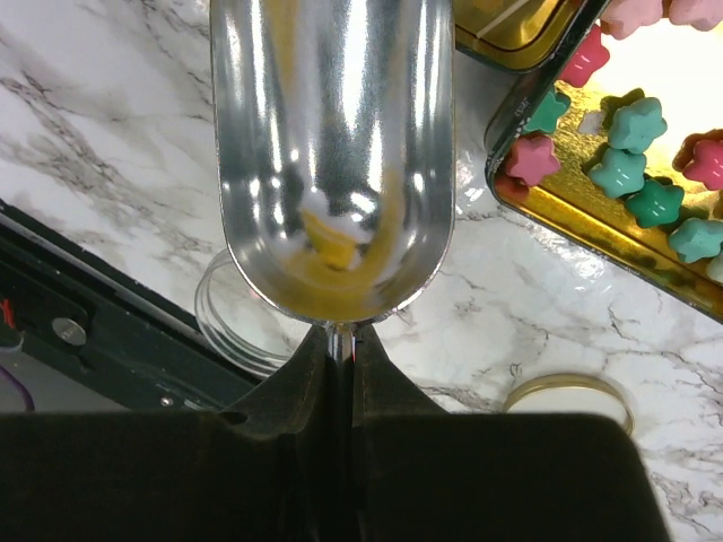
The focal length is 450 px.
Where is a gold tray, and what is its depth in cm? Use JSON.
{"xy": [669, 61], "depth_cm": 17.9}
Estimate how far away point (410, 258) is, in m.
0.117
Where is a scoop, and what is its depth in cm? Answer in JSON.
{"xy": [332, 89], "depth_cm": 10.5}
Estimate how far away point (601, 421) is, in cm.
3.5
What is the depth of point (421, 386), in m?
0.329
